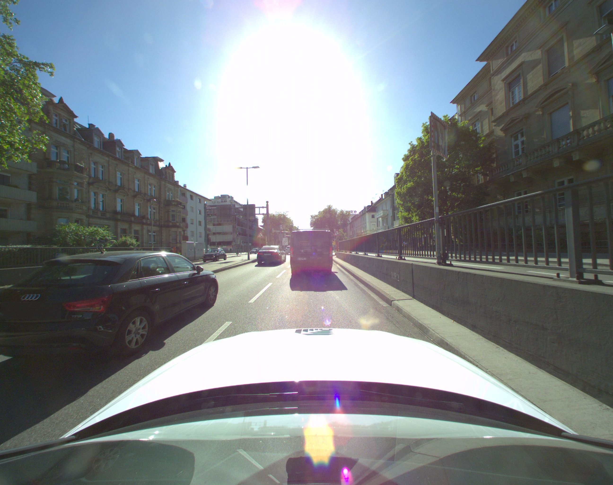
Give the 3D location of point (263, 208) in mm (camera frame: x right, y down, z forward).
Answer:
(-6382, -4401, 31196)

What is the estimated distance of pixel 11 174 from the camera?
2104 centimetres

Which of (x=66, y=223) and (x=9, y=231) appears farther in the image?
(x=66, y=223)

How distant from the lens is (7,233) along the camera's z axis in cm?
2063

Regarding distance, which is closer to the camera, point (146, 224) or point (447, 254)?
point (447, 254)

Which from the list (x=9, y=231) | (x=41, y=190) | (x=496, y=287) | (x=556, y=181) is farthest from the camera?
(x=41, y=190)

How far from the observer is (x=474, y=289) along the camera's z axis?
3.36 metres

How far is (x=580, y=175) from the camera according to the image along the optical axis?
12.9 metres

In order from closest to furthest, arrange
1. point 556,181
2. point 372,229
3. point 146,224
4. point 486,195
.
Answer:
point 556,181, point 486,195, point 146,224, point 372,229

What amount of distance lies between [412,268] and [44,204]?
34827 millimetres

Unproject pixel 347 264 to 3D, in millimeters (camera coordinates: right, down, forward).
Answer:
(2361, 1488, 14609)

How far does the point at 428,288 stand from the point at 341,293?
2768 mm

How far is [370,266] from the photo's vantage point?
9.51 metres

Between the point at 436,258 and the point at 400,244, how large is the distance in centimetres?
226

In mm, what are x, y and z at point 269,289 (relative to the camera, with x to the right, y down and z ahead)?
(-1384, 1587, 7592)

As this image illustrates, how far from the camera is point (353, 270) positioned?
38.1ft

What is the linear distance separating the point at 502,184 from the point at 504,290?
19942 millimetres

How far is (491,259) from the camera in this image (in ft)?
11.5

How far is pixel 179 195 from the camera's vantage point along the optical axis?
49.7 metres

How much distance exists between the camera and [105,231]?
87.4 feet

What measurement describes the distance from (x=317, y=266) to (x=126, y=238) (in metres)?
31.3

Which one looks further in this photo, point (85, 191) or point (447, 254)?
point (85, 191)

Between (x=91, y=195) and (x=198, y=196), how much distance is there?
26275mm
